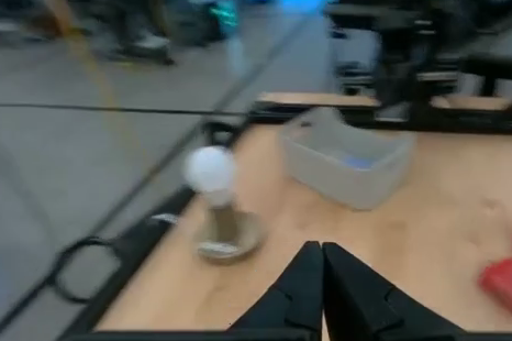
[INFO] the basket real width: 0.212 meters
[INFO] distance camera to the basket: 0.510 meters
